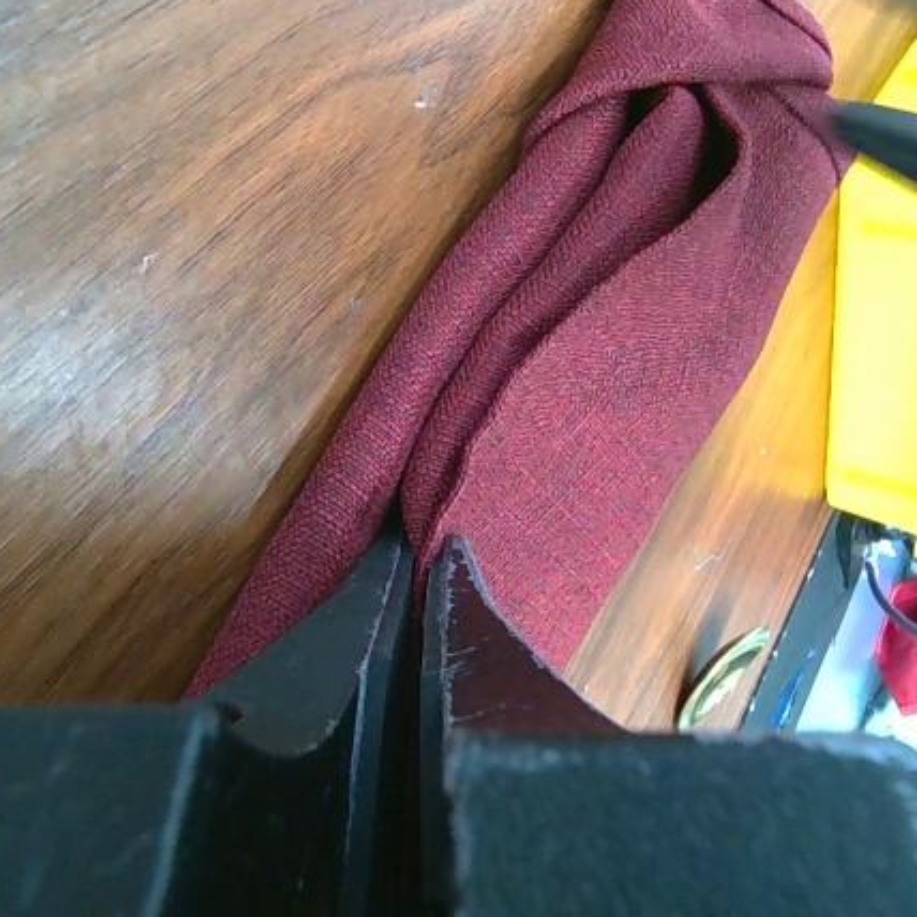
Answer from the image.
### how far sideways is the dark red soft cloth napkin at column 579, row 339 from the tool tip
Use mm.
Right by 29 mm

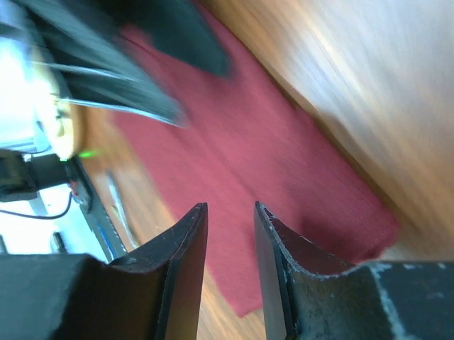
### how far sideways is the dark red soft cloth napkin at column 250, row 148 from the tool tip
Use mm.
Right by 13 mm

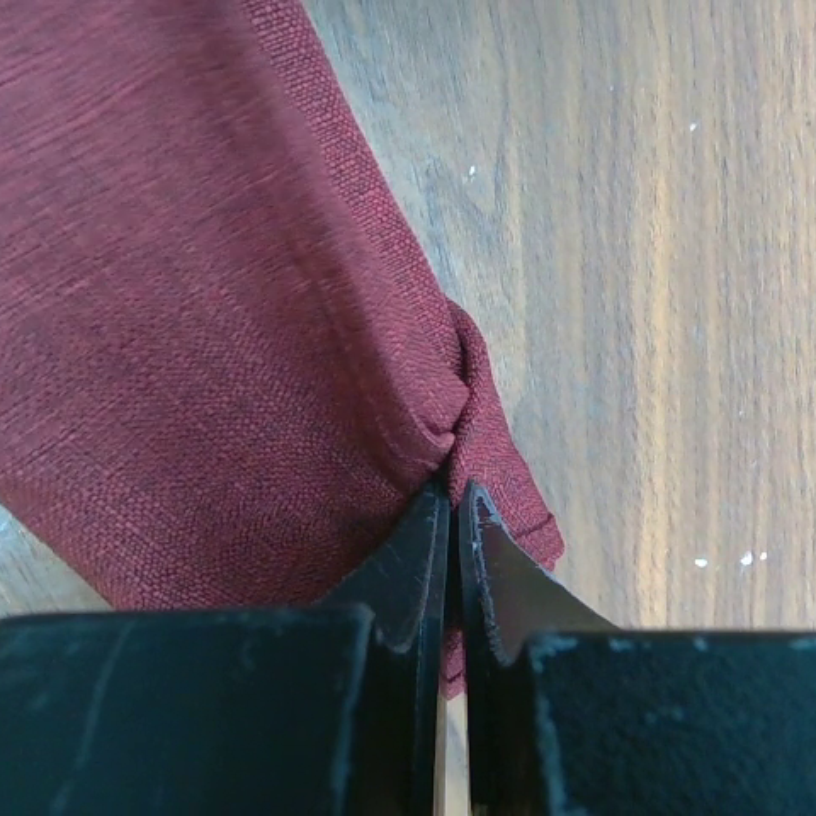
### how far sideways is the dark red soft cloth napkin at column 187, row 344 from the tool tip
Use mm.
Left by 48 mm

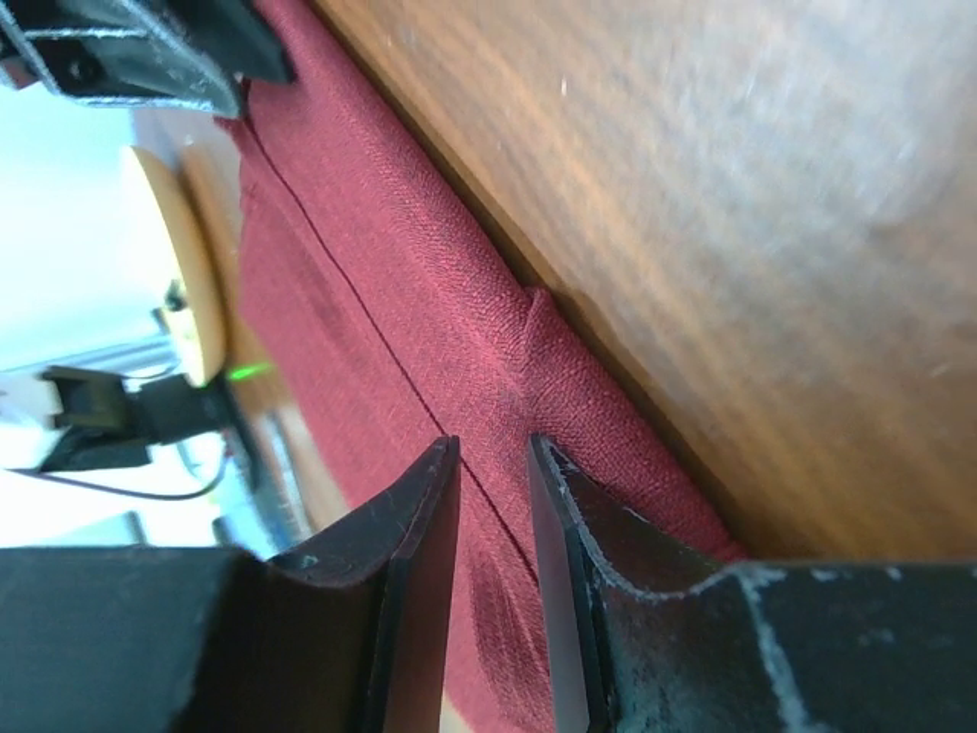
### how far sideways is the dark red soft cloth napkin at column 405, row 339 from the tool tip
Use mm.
Left by 29 mm

